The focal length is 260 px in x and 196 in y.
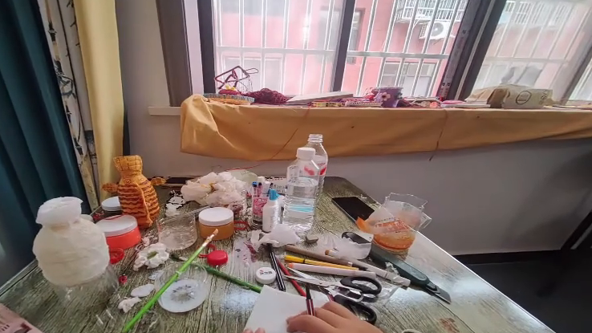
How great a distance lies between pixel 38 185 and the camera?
19.40 inches

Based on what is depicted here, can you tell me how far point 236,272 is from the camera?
37.2 centimetres

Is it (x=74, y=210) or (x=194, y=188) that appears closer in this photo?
(x=74, y=210)

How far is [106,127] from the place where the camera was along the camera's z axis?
52.1 centimetres

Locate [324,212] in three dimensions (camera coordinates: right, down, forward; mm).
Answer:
(63, 144, 605)

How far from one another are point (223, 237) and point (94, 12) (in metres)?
0.596

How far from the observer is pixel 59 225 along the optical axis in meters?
0.235

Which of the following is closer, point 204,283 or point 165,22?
point 204,283

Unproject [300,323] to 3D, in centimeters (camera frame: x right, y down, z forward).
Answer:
(0.3, 21.2, 25.6)

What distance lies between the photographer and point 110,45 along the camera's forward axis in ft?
1.668

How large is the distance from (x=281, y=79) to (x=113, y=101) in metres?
0.995

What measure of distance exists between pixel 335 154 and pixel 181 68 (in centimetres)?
54.1

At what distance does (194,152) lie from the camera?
0.635m

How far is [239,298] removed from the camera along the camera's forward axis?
325 mm

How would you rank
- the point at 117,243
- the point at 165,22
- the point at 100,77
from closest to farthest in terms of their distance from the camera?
the point at 117,243, the point at 100,77, the point at 165,22

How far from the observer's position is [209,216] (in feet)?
1.456

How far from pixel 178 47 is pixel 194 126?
0.877 ft

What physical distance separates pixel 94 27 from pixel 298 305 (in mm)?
700

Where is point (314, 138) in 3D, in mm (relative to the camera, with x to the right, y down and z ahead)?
(39, -83, 591)

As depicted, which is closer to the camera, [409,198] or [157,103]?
[409,198]

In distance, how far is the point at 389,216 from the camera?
1.498ft

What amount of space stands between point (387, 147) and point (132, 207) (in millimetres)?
729

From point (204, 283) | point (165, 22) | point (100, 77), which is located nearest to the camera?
point (204, 283)
